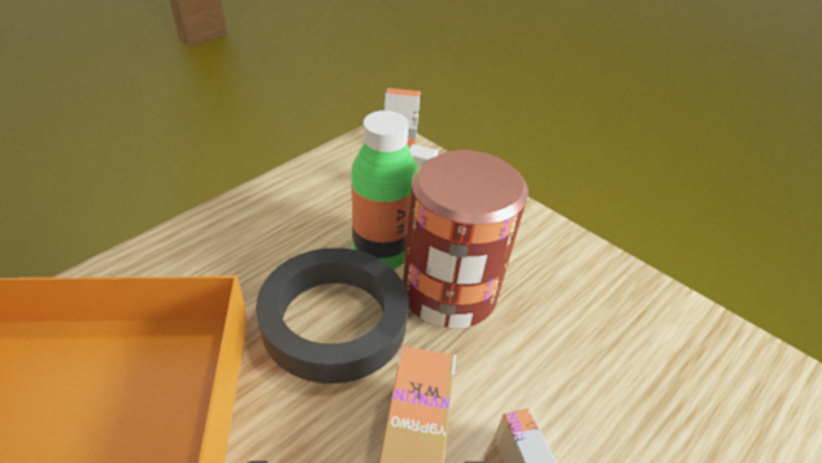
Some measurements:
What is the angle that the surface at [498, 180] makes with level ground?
0°
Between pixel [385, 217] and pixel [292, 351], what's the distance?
11.9 cm
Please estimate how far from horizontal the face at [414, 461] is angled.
0°
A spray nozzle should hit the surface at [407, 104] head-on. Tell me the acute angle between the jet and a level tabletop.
0°
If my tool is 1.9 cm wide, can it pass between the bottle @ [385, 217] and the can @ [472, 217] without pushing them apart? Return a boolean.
false
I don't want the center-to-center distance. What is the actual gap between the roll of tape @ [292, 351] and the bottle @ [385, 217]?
0.6 cm
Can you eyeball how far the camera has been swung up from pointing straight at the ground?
48°
